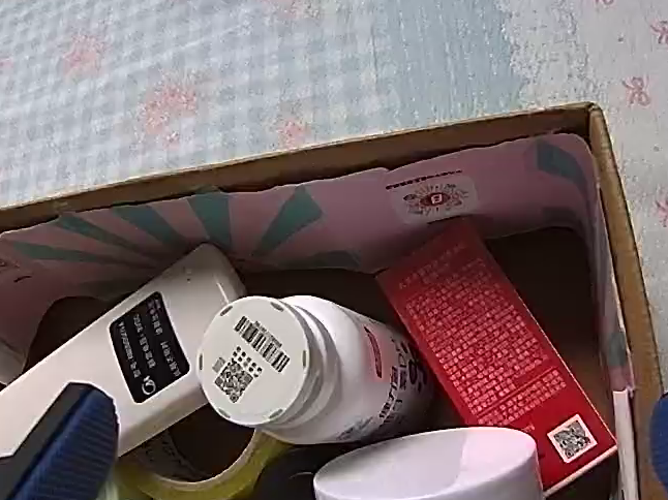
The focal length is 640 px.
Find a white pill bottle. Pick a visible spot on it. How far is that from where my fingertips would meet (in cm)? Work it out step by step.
Where the fingertips would meet: pixel (383, 379), depth: about 12.9 cm
White pill bottle: pixel (300, 366), depth: about 17.6 cm
Forward = object depth - fingertip depth = 17.6 - 12.9 = 4.7 cm
Right of the fingertips: about -2.3 cm
Down from the fingertips: about 1.0 cm
Total distance = sqrt(forward^2 + right^2 + down^2) = sqrt(4.7^2 + (-2.3)^2 + 1.0^2) = 5.3 cm
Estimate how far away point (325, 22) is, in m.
0.346
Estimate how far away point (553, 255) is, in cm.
25.4
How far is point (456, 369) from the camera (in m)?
0.218
